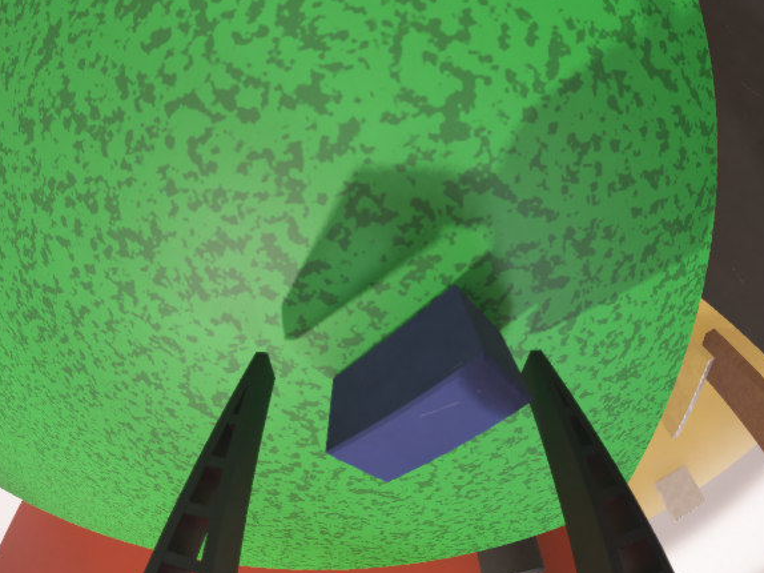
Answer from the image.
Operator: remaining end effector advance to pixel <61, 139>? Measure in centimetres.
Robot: 2.5 centimetres
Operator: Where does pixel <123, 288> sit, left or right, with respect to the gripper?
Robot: left
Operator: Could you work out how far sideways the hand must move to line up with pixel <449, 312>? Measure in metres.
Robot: right by 0.015 metres
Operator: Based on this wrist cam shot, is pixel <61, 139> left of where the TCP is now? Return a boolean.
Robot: true
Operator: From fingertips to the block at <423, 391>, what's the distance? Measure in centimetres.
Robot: 2.3 centimetres
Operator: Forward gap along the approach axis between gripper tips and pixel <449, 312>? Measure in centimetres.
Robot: 0.6 centimetres
